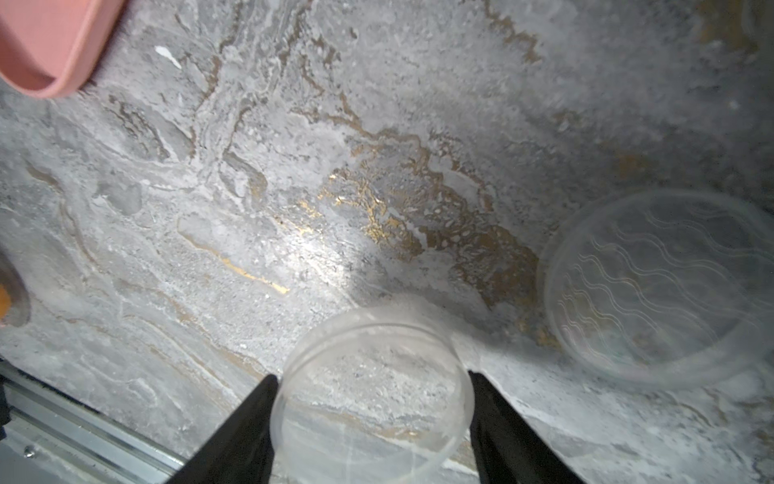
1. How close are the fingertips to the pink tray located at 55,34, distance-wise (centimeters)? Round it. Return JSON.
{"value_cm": 22}
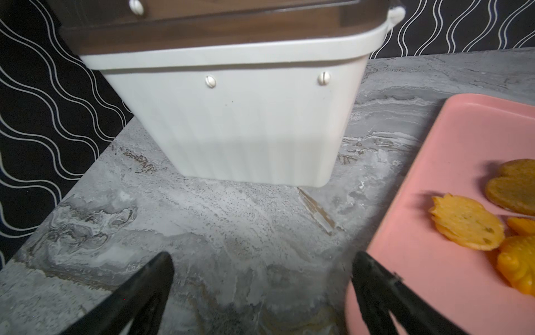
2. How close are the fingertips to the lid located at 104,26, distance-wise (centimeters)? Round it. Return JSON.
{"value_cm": 14}
